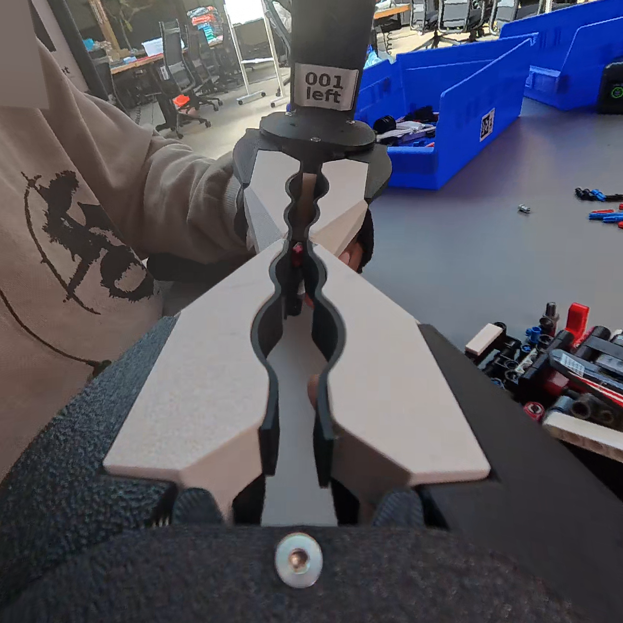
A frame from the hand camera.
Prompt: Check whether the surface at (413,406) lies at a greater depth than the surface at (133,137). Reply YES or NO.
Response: NO.

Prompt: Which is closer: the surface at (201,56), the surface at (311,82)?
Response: surface at (311,82)

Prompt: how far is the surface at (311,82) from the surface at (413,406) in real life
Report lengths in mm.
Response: 232

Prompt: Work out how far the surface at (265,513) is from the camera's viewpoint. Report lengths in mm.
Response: 205

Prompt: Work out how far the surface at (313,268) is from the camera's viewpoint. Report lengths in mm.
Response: 122

